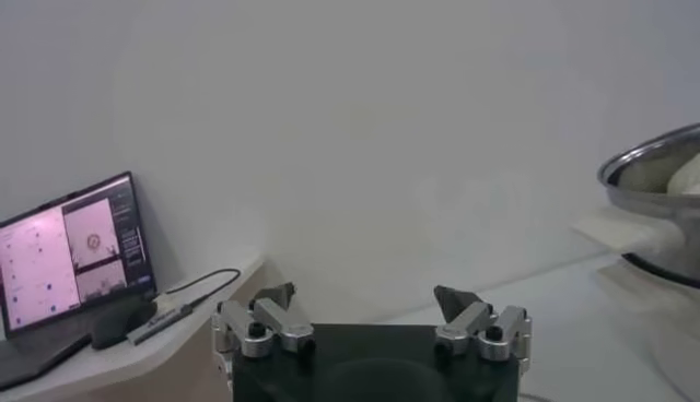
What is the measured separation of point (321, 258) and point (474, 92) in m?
0.413

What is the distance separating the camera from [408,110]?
0.639 meters

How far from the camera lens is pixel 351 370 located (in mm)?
137

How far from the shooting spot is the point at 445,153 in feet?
2.103

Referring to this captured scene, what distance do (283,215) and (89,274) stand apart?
428 mm

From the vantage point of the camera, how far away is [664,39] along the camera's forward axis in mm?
558

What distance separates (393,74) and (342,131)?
5.26 inches

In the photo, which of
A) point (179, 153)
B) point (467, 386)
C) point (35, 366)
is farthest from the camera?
point (179, 153)

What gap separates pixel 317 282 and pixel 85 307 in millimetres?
478

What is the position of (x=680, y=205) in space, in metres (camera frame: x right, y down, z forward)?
(0.239, 0.003, 0.258)

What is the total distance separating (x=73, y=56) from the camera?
2.369 ft

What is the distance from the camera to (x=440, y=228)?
2.173ft

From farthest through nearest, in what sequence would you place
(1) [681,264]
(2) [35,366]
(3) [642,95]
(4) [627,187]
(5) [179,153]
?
(5) [179,153] → (3) [642,95] → (2) [35,366] → (4) [627,187] → (1) [681,264]

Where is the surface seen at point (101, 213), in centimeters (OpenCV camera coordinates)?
(-52.2, 2.3, 74.3)

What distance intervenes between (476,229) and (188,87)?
610 millimetres

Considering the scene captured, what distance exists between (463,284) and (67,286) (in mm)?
805

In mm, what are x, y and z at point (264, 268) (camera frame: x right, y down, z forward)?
(-178, 133, 729)

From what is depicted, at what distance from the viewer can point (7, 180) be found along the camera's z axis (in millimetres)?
792

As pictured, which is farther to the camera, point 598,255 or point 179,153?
point 179,153

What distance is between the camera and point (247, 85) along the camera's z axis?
2.221 ft

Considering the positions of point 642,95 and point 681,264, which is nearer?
point 681,264

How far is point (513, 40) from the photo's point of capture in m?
0.594

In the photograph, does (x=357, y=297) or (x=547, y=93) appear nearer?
(x=547, y=93)
